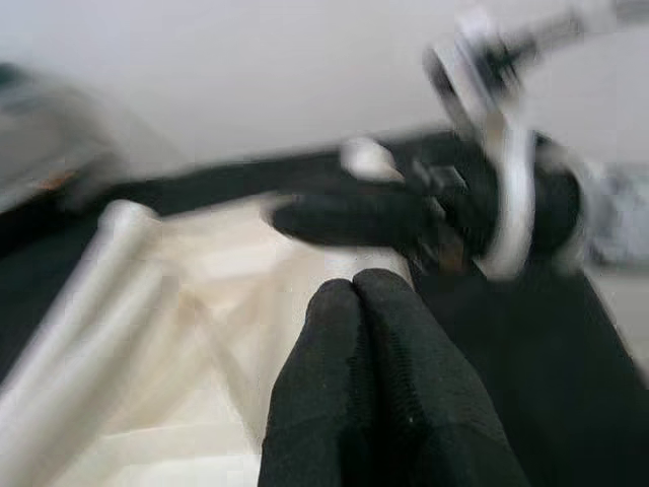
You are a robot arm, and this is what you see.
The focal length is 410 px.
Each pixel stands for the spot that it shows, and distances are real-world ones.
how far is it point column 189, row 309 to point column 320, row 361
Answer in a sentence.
Point column 189, row 309 and point column 320, row 361 are 34.7cm apart.
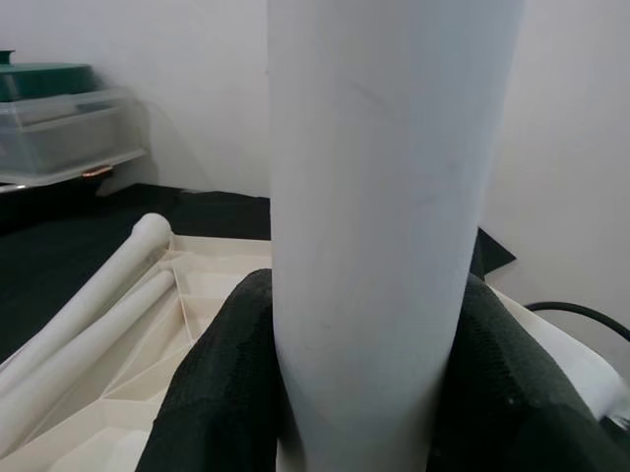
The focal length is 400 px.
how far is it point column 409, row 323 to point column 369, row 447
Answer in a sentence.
Point column 409, row 323 and point column 369, row 447 are 2.4cm apart.
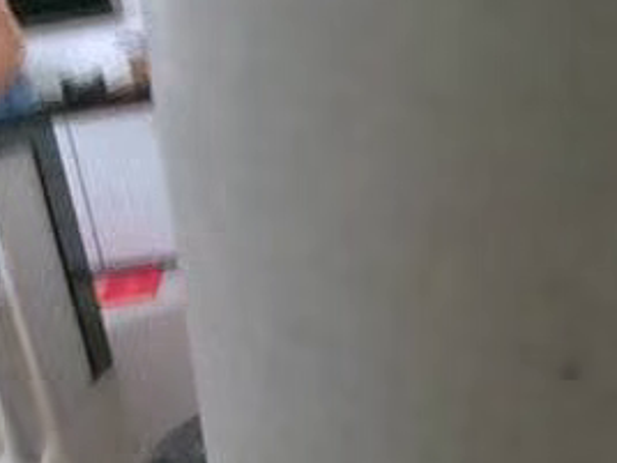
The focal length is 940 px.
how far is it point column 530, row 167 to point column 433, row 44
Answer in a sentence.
Point column 530, row 167 and point column 433, row 44 are 0.8cm apart.
